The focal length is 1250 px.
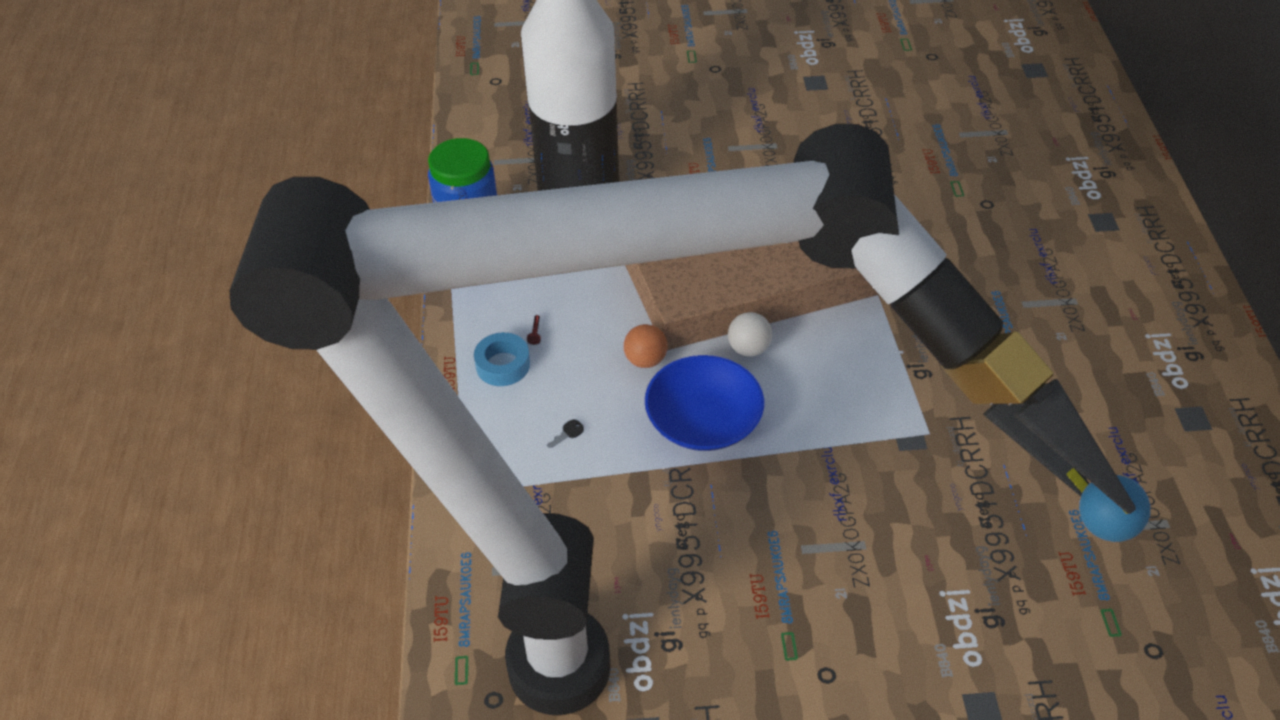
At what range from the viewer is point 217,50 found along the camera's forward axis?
9.990ft

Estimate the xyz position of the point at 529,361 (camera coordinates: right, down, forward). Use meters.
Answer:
(-0.108, 0.001, 1.215)

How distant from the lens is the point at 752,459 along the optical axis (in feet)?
3.754

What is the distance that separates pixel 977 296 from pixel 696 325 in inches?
18.13

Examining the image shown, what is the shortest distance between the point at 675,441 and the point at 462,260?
482 mm

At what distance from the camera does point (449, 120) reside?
4.818 feet

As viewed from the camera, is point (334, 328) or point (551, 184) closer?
point (334, 328)

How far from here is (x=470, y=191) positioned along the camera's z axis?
1.215m

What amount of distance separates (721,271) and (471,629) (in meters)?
0.434

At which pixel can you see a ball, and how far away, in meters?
(1112, 515), 0.781 meters

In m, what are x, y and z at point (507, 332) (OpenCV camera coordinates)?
(-0.130, -0.027, 1.224)

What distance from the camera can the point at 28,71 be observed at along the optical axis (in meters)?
3.001

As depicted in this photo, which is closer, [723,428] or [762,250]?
[723,428]

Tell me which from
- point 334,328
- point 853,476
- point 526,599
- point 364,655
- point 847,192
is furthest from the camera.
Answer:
point 364,655

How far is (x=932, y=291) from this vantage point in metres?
0.773

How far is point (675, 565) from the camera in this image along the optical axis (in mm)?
1073

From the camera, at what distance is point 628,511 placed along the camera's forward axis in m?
1.109

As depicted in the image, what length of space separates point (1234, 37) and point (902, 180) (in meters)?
0.356
